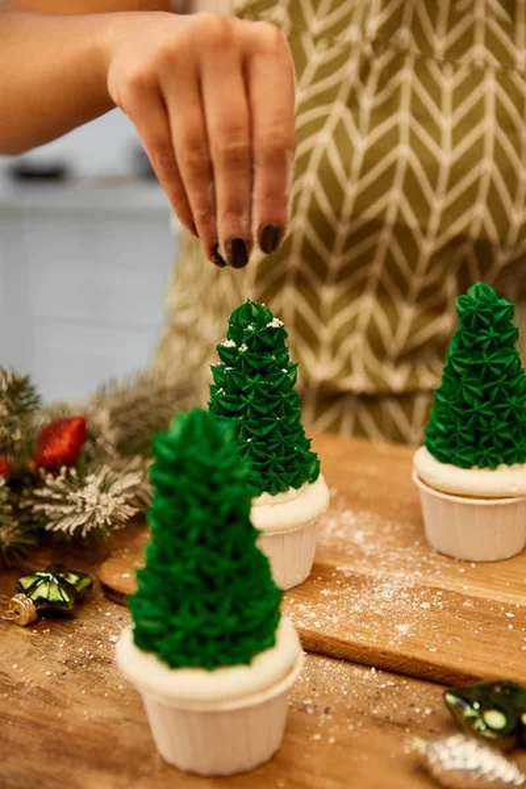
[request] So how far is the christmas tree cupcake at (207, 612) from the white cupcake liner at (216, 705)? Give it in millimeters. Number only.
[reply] 34
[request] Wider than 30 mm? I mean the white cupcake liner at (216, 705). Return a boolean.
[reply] true
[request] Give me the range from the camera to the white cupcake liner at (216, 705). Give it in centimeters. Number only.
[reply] 45.8
